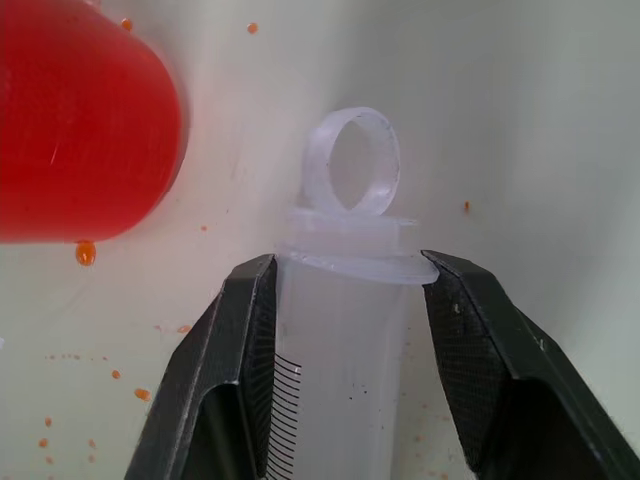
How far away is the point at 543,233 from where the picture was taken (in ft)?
0.347

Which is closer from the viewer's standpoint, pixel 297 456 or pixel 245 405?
pixel 245 405

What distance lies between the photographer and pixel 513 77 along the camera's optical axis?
0.108 m

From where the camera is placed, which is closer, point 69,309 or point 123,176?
point 123,176

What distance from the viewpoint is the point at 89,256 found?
15.8 cm

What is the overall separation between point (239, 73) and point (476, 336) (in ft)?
0.362

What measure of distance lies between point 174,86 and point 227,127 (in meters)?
0.028

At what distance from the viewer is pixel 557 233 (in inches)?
4.13

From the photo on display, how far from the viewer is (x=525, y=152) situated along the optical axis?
0.352ft

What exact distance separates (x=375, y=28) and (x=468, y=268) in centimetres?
7.9

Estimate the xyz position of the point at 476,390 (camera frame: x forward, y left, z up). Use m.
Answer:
(0.067, -0.028, -0.026)

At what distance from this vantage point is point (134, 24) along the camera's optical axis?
14.6 cm

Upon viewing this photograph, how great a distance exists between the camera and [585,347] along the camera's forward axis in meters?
0.103

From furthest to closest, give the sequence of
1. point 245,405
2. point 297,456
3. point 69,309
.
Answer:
point 69,309, point 297,456, point 245,405

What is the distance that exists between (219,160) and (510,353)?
10.7 cm

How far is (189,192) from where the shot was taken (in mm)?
140

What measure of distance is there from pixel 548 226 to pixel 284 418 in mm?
85

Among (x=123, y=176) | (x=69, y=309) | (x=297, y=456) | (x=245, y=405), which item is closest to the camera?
(x=245, y=405)

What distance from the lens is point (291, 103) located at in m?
0.124

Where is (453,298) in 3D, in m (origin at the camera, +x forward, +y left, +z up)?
(0.078, -0.028, -0.012)

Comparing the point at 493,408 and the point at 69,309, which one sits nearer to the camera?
the point at 493,408

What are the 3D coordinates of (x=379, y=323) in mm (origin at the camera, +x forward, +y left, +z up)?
(95, -16, -20)

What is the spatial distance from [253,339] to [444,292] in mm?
42
